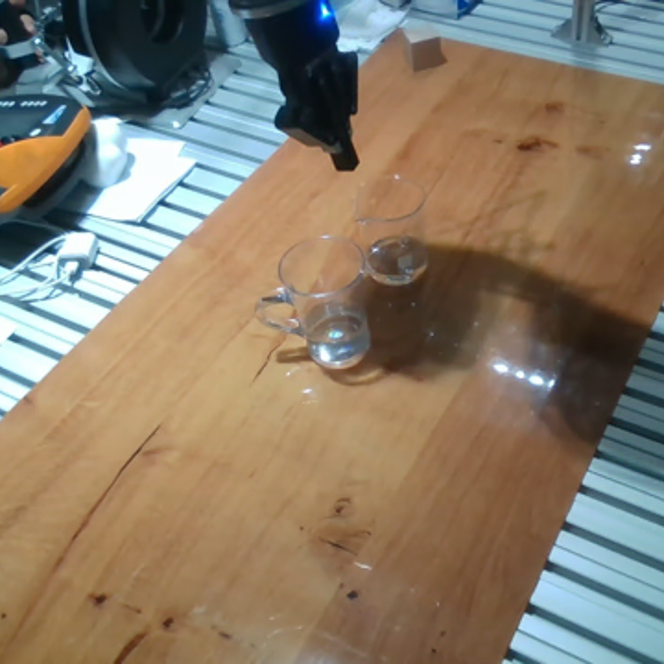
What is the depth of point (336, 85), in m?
0.785
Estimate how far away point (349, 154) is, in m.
0.825
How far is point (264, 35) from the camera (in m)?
0.719
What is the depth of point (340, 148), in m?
0.816
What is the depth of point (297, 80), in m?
0.742
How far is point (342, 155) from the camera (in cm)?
82.1
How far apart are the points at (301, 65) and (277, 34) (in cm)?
3.7
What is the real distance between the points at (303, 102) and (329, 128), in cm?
4.1
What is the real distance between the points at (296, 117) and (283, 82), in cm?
3.6
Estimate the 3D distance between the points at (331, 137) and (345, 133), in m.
0.023
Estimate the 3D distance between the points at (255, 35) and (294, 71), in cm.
4.2
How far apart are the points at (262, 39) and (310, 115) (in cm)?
8.7
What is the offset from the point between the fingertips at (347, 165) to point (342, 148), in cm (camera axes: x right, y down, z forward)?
-0.2, -1.1, -2.8
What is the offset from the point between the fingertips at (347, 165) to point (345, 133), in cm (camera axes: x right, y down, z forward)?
0.1, -2.6, -2.4
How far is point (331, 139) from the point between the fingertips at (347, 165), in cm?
4.6
